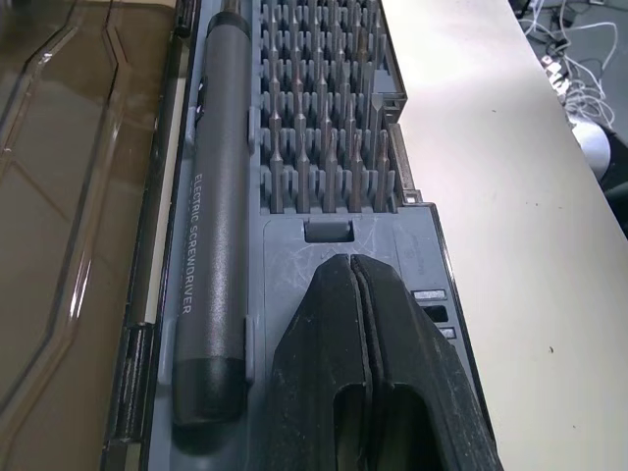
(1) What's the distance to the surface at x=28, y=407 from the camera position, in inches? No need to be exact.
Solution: It's about 3 in away.
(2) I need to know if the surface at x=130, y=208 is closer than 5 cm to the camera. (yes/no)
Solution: No.
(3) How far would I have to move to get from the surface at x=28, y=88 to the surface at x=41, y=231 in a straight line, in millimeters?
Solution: roughly 58 mm
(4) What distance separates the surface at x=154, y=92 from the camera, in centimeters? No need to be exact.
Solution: It's 14 cm away.
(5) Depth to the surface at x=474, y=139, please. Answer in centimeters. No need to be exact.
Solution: About 15 cm from the camera.
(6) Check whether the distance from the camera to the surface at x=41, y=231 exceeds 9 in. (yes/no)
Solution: No.
